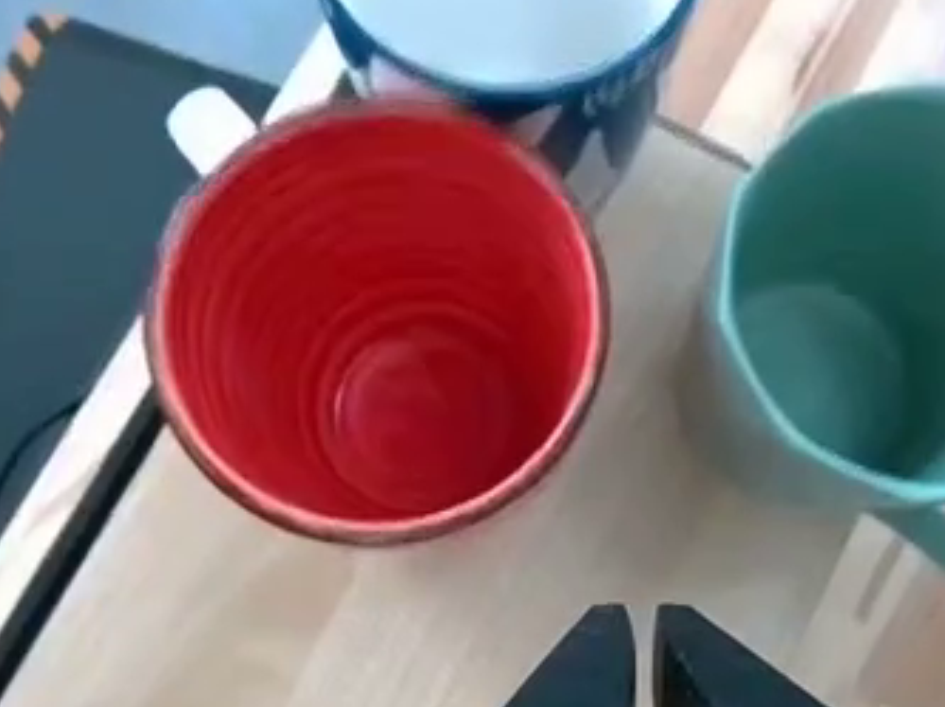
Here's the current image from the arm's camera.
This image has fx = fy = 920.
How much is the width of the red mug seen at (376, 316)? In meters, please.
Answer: It measures about 0.085 meters.
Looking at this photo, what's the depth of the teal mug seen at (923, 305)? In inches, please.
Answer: 10.0 inches, roughly.
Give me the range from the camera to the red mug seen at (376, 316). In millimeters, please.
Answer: Around 236 millimeters.
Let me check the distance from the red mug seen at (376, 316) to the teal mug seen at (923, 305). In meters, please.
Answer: That's roughly 0.149 meters.
